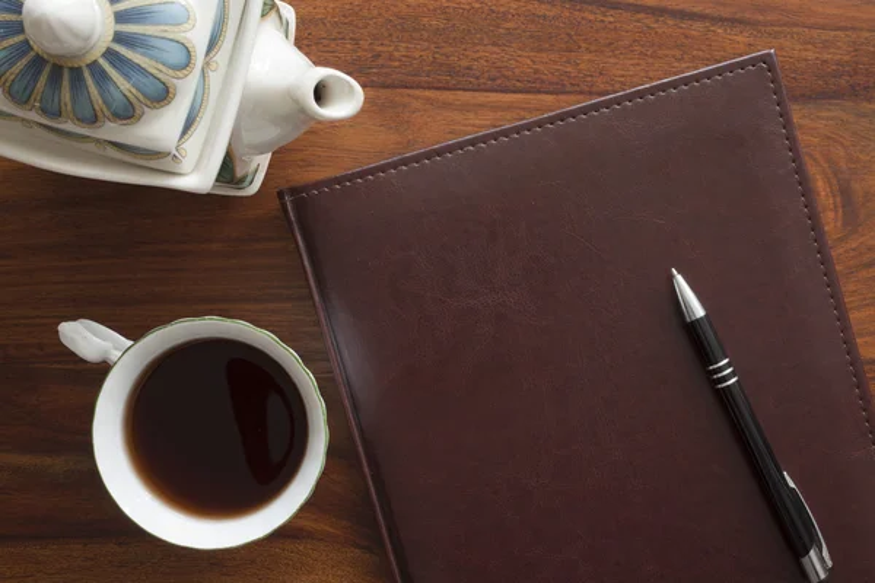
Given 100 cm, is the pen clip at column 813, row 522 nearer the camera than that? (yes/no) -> yes
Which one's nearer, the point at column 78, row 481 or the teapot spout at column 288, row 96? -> the teapot spout at column 288, row 96
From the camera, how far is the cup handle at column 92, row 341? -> ~46.9 cm
